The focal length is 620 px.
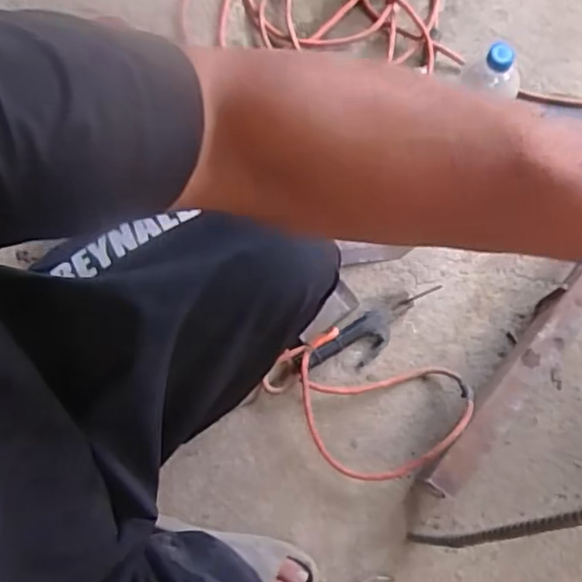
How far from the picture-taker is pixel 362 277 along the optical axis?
92.0 centimetres

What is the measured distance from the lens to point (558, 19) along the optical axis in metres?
1.06

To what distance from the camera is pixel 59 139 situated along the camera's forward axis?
271mm

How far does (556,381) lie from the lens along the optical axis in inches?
34.20

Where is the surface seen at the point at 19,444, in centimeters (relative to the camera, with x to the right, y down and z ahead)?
(-17.0, 9.8, 40.2)

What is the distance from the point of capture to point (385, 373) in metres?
0.88

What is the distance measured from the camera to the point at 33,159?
27.0cm

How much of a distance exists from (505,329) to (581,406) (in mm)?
158

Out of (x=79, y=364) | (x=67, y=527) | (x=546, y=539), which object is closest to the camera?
(x=67, y=527)

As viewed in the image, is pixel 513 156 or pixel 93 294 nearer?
pixel 513 156

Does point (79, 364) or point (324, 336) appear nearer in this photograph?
point (79, 364)

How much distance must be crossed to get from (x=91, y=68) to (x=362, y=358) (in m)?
0.67

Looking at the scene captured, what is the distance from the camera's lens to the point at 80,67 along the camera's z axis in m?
0.27

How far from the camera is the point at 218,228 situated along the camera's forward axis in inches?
19.33

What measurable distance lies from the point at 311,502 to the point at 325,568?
0.09m

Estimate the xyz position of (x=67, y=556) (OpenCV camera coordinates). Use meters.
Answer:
(-0.161, 0.193, 0.452)

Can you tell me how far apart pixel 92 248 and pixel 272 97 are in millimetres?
285

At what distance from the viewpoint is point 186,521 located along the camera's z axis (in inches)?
32.66

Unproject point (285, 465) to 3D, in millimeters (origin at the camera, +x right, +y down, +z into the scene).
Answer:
(-7, 242, 846)

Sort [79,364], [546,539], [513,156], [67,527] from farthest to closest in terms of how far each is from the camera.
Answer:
[546,539], [79,364], [67,527], [513,156]

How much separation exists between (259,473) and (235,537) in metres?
0.09

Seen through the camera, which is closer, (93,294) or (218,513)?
(93,294)

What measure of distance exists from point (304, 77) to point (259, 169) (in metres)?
0.05
